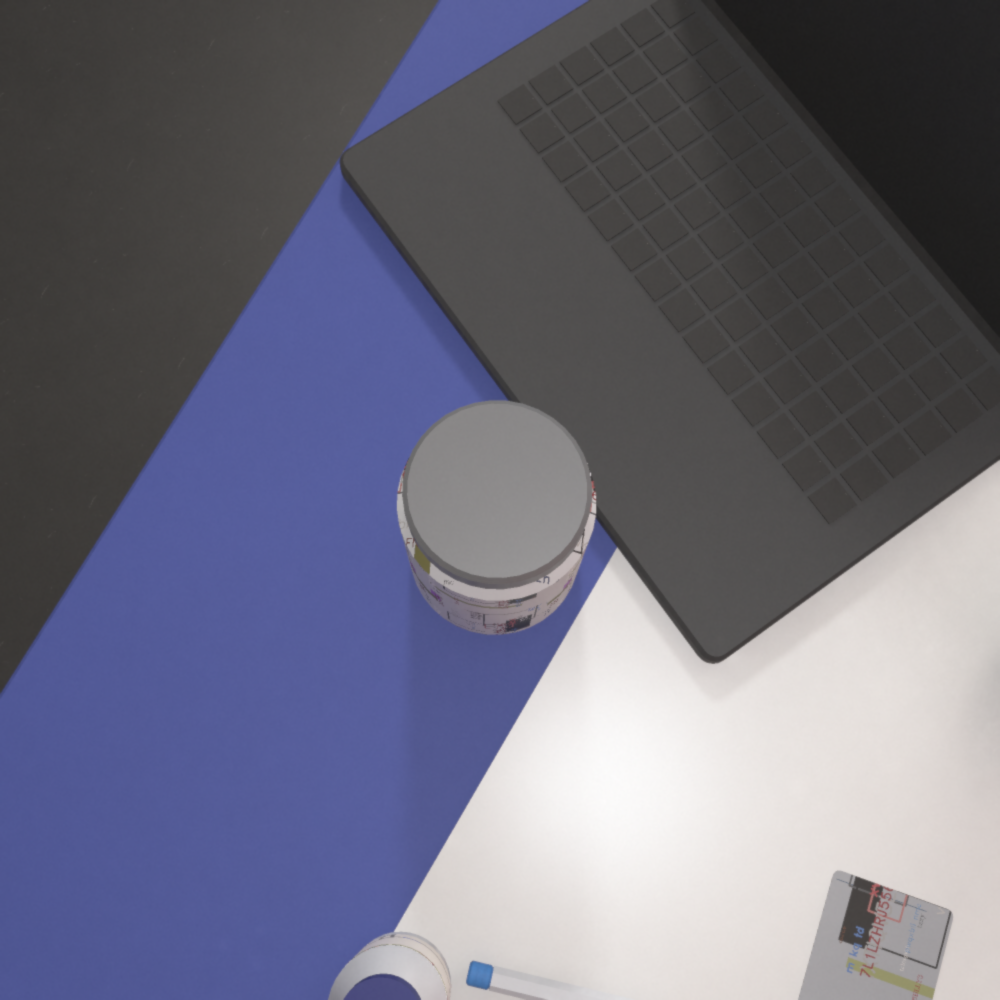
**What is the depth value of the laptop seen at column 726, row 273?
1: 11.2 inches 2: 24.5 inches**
2

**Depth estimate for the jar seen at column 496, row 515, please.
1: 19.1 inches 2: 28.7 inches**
1

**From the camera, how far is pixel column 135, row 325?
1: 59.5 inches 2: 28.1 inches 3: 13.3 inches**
1

